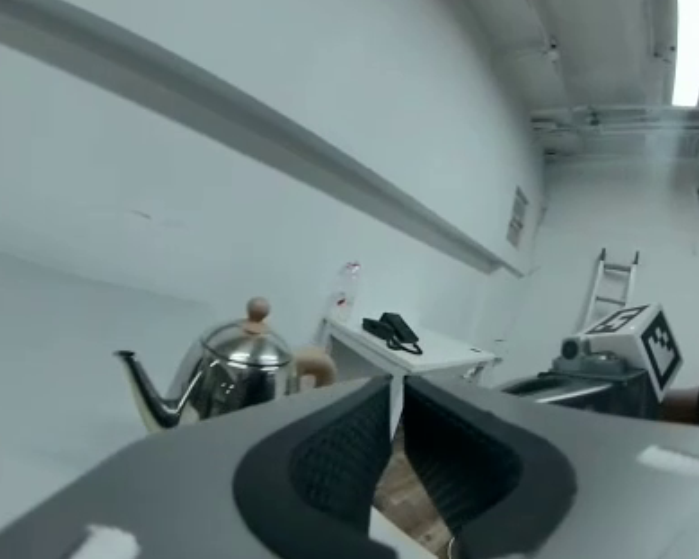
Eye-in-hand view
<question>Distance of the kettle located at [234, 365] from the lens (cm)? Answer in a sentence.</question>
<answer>Along the camera's viewing axis, the kettle located at [234, 365] is 22.7 centimeters out.</answer>
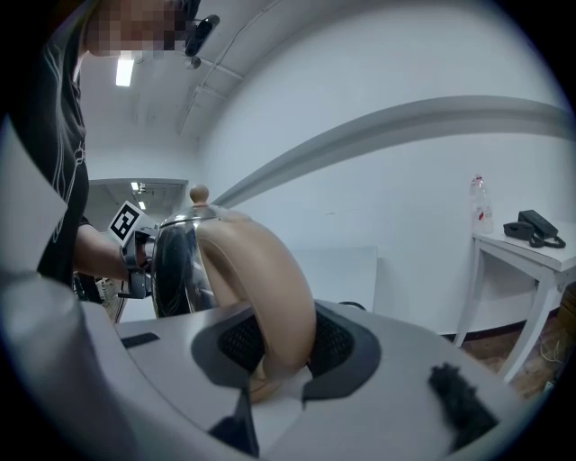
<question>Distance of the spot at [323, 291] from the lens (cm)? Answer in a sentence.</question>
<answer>Along the camera's viewing axis, the spot at [323, 291] is 34.2 centimeters out.</answer>
